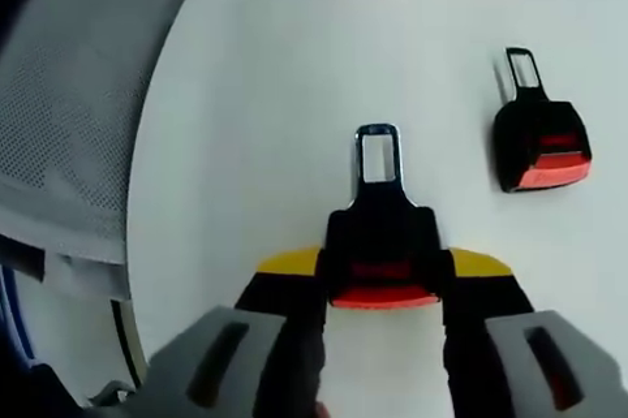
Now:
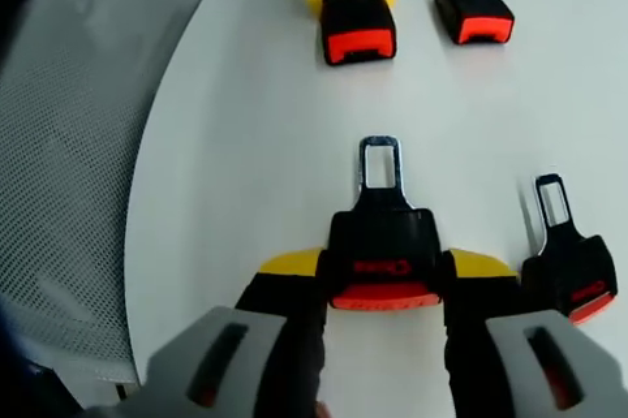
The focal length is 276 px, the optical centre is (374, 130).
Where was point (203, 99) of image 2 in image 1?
[228, 1]
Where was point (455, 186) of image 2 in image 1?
[437, 56]
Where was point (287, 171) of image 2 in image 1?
[296, 42]
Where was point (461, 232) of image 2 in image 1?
[441, 91]
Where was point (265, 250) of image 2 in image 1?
[270, 103]
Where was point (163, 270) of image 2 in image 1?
[176, 136]
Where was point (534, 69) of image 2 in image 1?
out of view
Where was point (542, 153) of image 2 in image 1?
[520, 44]
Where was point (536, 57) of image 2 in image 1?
out of view
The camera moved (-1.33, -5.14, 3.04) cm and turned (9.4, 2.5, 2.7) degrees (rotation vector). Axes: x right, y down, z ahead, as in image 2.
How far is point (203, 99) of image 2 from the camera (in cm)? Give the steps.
Same point in image 1: (228, 1)
Lens distortion: too large to triangulate
Depth ~ 18.2 cm
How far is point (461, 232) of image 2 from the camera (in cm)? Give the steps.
Same point in image 1: (441, 91)
Lens distortion: too large to triangulate
Depth ~ 13.2 cm
